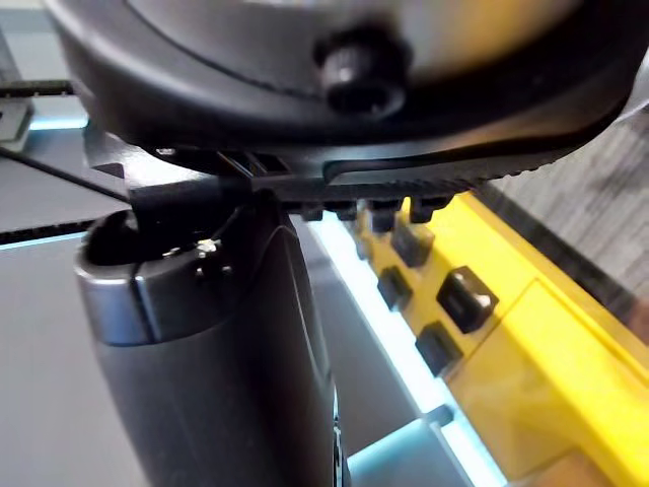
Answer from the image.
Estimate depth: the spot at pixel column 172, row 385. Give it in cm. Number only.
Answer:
5.5
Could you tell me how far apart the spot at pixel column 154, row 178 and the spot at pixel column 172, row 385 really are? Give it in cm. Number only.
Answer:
4.0
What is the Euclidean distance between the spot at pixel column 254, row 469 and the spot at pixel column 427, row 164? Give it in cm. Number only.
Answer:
7.3
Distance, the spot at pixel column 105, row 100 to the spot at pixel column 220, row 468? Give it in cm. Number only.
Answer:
7.2
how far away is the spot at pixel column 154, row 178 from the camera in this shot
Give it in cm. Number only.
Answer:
6.2
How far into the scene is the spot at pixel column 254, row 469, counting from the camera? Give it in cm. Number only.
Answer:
6.3
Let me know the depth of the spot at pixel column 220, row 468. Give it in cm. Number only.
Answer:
6.1
